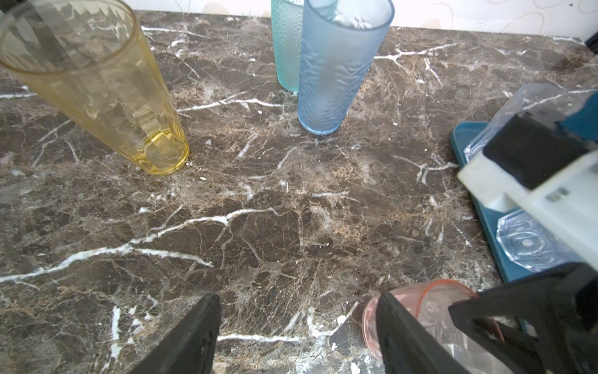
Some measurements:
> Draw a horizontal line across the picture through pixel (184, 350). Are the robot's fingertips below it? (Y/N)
N.
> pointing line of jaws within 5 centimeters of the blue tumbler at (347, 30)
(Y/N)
N.
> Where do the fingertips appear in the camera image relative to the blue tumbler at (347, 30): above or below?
In the camera image, the fingertips are below the blue tumbler at (347, 30).
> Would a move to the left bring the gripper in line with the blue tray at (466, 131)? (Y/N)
N.
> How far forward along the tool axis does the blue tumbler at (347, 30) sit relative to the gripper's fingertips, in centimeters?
Roughly 14.5 centimeters ahead of the tips.
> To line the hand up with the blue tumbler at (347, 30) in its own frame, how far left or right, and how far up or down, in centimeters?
The gripper should go 4.2 centimeters to the right and 11.7 centimeters up.
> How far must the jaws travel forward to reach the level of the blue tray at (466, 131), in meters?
0.262 meters ahead.
